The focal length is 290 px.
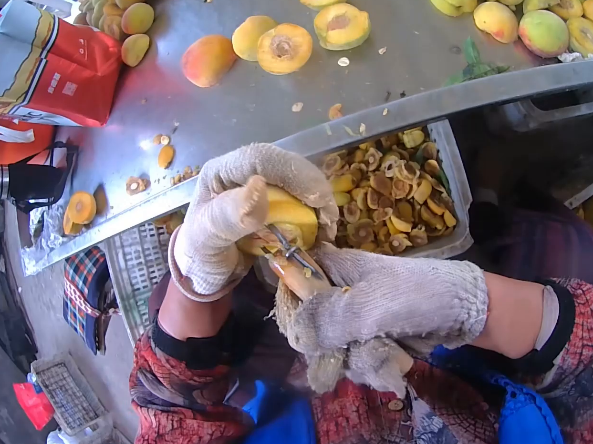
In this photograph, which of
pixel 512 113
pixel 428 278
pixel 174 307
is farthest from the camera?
pixel 512 113

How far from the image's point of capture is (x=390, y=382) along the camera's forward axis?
0.450 feet

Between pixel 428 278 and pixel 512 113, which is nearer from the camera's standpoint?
pixel 428 278

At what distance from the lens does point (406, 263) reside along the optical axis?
0.537 ft

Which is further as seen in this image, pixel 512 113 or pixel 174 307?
pixel 512 113

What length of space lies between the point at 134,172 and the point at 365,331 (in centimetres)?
42.8

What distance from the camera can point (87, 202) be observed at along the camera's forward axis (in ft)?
1.426

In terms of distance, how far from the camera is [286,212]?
0.163m

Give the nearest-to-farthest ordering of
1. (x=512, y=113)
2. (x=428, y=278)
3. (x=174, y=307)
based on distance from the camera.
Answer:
1. (x=428, y=278)
2. (x=174, y=307)
3. (x=512, y=113)

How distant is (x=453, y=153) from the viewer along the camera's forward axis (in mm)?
366

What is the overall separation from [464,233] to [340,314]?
326 millimetres

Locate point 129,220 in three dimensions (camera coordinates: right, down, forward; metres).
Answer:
(-0.229, 0.000, 0.353)

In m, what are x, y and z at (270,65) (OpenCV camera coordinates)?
(-0.030, -0.175, 0.292)

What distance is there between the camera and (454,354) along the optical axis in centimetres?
22.3

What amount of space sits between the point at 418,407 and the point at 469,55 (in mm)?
348

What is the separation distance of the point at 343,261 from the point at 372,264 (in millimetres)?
18

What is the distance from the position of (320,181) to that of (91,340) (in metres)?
1.006

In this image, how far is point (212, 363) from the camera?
0.780 feet

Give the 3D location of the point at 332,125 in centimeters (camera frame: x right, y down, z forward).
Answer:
(3.3, -8.8, 25.5)

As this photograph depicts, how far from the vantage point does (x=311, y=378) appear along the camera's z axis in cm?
15.4

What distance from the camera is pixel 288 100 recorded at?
32.2 centimetres

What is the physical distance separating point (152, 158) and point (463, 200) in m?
0.465
